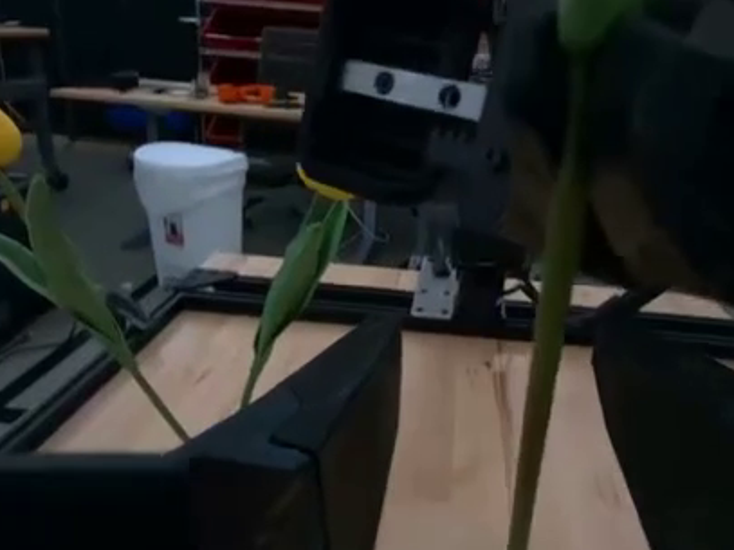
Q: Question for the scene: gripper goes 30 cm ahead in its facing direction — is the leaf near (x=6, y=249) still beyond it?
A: No.
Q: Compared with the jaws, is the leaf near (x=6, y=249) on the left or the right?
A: Left, as far as I can tell.
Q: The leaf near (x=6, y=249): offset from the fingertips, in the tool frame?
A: Move 22.6 cm to the left, 4.4 cm down and 16.3 cm forward.
